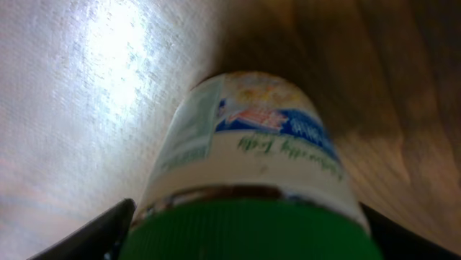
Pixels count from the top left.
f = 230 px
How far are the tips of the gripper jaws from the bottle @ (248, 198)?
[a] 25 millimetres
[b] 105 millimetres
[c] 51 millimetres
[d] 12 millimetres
c

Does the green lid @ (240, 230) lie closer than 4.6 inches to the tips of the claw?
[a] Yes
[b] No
a

